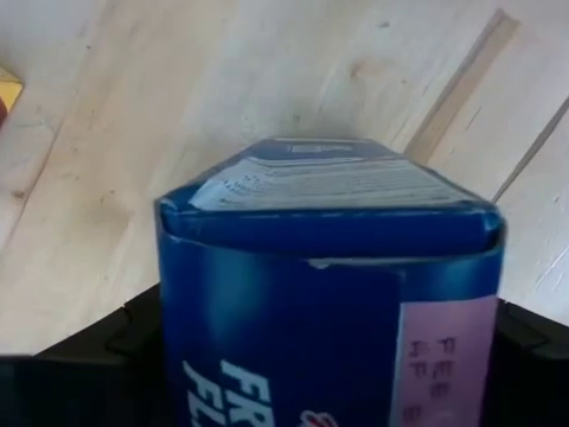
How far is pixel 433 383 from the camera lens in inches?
2.07

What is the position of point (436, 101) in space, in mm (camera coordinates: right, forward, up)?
(61, 156, 45)

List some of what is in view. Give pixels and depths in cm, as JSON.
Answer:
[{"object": "blue cereal box", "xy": [330, 273], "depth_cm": 4.9}]

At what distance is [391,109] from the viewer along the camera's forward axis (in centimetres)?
15.7

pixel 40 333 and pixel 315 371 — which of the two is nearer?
pixel 315 371

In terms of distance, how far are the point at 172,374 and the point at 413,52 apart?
0.474 ft

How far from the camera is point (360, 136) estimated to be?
16.0 cm

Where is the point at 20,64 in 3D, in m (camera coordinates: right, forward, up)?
(-0.109, 0.155, 0.062)

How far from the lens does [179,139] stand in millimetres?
162

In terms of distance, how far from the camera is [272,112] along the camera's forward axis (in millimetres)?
158

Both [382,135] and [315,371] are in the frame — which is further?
[382,135]

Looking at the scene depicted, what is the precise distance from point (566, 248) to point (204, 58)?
17.4cm

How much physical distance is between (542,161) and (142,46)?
6.71 inches

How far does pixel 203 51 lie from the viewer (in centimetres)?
15.3

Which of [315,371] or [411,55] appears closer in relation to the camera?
[315,371]

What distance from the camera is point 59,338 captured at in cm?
18.6

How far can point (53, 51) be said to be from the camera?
154mm

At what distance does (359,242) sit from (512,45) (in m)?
0.144
